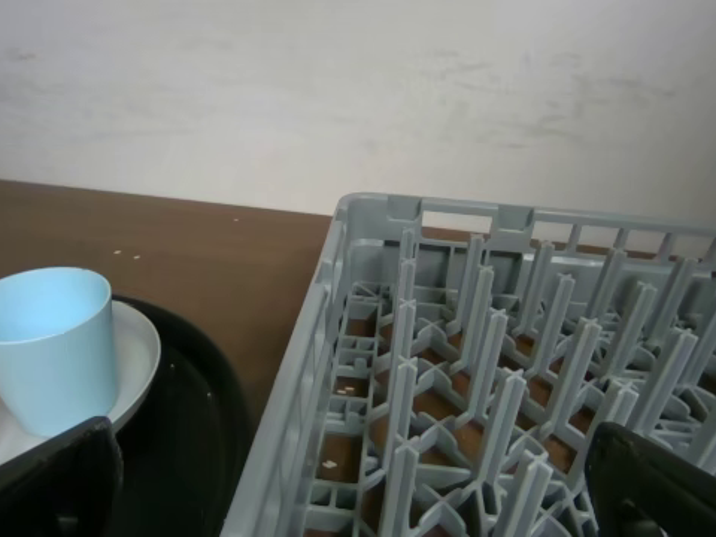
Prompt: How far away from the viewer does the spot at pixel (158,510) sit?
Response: Roughly 0.261m.

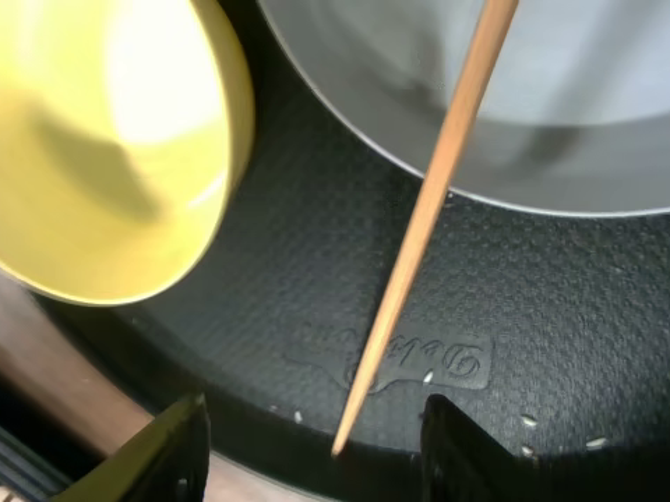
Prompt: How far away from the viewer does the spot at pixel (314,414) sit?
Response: Roughly 0.210m.

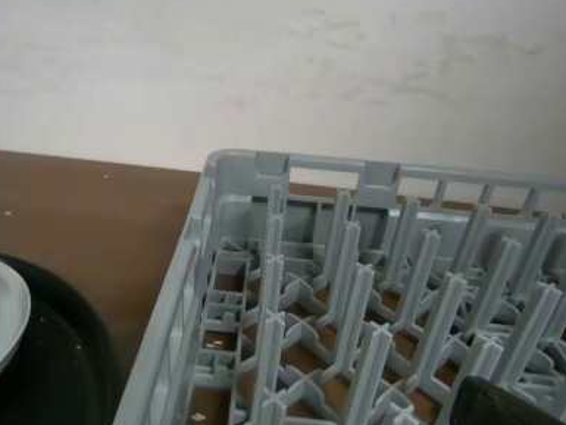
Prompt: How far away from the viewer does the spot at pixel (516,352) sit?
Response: Roughly 0.324m.

